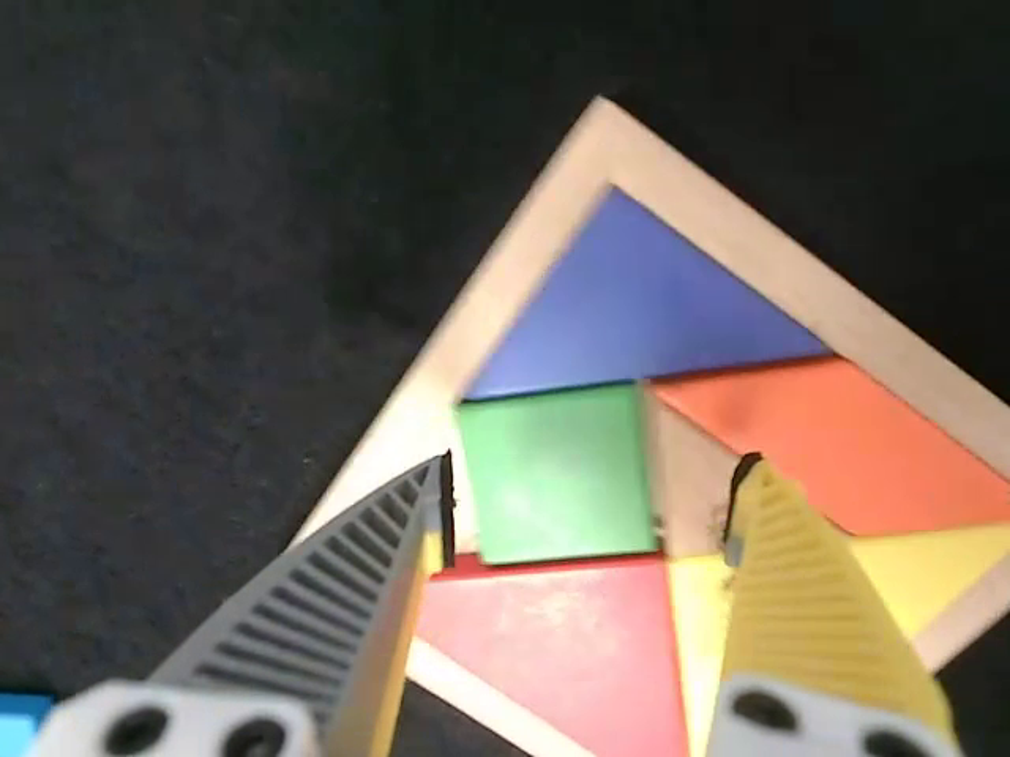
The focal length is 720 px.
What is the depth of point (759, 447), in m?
0.134
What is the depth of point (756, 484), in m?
0.116
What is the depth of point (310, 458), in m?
0.150
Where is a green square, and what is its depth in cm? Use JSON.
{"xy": [556, 470], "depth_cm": 14.0}
